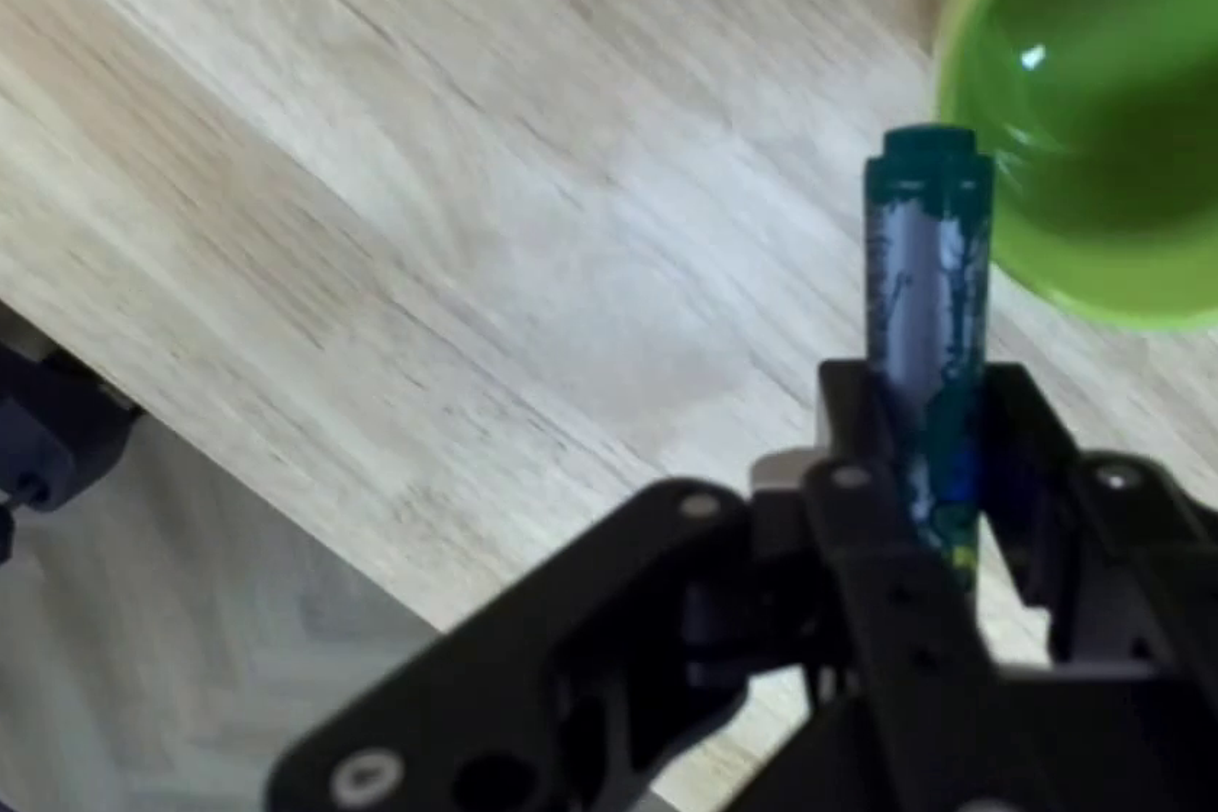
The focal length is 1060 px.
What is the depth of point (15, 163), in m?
0.34
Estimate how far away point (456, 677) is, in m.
0.09
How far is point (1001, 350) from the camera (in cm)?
31.1
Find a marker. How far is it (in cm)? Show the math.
Position in the image: (928, 260)
Edges: (867, 352), (985, 357)
Span in pixels = sqrt((985 - 867)**2 + (357 - 352)**2) = 118 px
Real span ~ 1.8 cm
Depth = focal length * real span / span in pixels = 1060 * 1.8 / 118 = 16.2 cm
